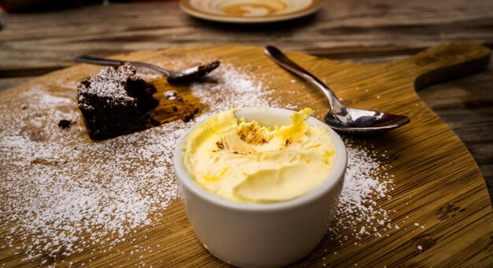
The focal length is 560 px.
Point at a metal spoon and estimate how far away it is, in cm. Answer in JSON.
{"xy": [338, 109], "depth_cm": 32.8}
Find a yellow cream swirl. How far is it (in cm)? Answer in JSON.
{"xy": [258, 157], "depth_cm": 23.8}
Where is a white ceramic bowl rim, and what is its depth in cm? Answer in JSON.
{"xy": [265, 206], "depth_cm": 21.7}
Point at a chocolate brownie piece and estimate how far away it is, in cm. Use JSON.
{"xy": [115, 102], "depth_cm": 31.4}
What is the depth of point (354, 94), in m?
0.354
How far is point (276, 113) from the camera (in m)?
0.271
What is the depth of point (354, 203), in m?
0.264
